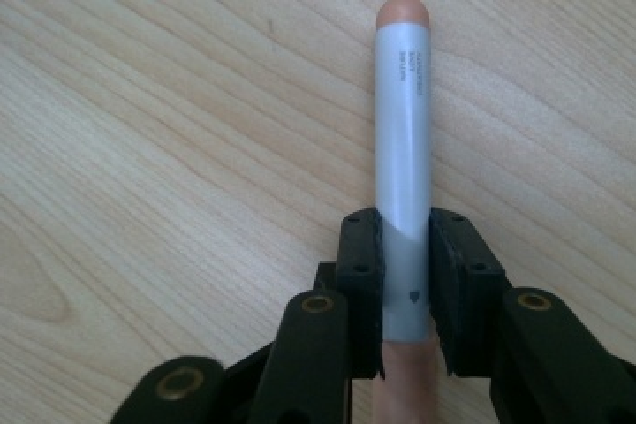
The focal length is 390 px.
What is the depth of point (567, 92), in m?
0.111
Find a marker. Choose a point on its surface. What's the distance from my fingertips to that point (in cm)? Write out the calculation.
Where the fingertips would meet: at (400, 234), depth ~ 11.2 cm
Marker: at (403, 48), depth ~ 8.3 cm
Forward = object depth - fingertip depth = 8.3 - 11.2 = -2.9 cm
Right of the fingertips ~ -0.2 cm
Down from the fingertips ~ -4.2 cm
Distance = sqrt(forward**2 + right**2 + down**2) = sqrt((-2.9)**2 + (-0.2)**2 + (-4.2)**2) = 5.1 cm
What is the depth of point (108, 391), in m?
0.110
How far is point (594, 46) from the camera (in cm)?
11.1
